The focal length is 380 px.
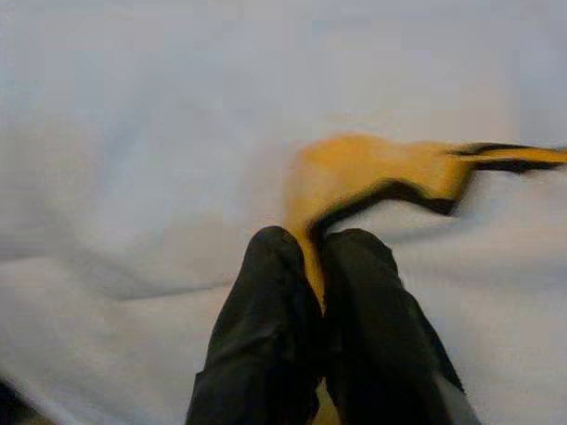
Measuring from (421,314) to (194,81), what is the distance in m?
0.11

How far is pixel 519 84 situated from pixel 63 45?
16.5 centimetres

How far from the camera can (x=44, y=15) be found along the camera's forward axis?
0.13 meters

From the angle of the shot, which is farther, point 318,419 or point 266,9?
point 266,9

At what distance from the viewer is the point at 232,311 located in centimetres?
6.8

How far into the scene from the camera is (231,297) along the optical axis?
0.07m

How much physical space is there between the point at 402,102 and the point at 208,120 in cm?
6.6

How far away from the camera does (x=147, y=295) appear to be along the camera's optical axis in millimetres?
129

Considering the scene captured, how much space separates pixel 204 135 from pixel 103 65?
4.5 cm

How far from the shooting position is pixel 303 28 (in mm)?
141

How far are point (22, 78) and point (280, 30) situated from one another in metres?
0.09

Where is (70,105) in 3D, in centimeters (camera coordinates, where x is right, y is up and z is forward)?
(-7.3, 3.7, 12.9)

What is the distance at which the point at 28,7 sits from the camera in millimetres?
134

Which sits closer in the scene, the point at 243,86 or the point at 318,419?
the point at 318,419

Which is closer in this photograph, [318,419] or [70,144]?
[318,419]

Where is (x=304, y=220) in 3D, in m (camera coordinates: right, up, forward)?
(0.006, -0.003, 0.117)

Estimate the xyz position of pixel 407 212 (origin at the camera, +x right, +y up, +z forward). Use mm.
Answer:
(38, 0, 115)

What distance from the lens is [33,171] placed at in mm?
128

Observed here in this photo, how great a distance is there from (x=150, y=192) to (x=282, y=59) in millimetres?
66

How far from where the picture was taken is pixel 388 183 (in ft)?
0.38

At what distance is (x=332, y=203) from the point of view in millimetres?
116
